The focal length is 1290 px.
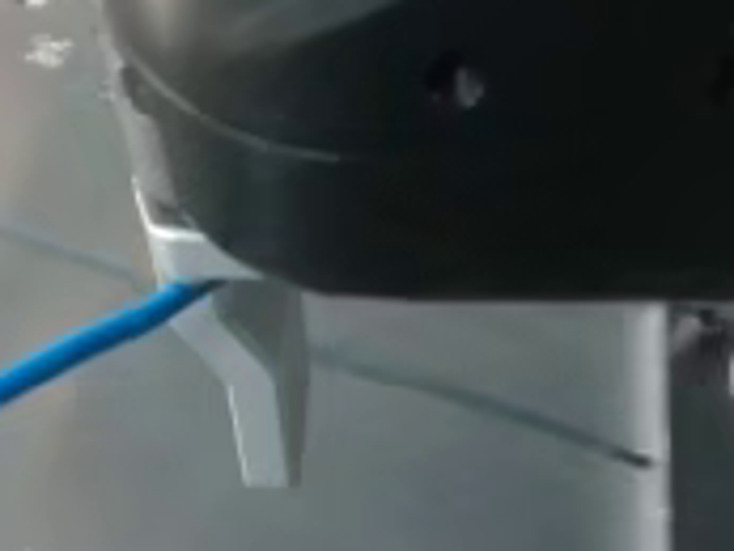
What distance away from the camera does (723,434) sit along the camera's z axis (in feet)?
0.920

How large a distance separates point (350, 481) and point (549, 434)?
0.050m

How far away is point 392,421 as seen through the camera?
0.838ft

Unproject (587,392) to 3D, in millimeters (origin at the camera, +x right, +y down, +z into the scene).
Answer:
(49, 26, 281)

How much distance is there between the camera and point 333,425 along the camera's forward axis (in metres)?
0.250

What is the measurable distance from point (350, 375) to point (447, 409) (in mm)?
21

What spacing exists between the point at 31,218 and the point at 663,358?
0.461 ft

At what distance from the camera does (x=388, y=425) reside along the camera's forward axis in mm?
254

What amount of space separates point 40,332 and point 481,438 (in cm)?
8.9

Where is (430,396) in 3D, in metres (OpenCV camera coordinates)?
(0.013, 0.025, 0.264)

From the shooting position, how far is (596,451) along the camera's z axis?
0.270 metres

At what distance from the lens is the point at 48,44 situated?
292 mm

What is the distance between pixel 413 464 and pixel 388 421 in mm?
10

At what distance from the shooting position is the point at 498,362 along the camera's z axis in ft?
0.910

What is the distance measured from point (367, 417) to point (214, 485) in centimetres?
3.7

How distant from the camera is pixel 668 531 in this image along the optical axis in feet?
0.837

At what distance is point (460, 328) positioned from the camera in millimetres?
280

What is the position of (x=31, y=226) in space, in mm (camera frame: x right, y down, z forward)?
(-65, -9, 256)
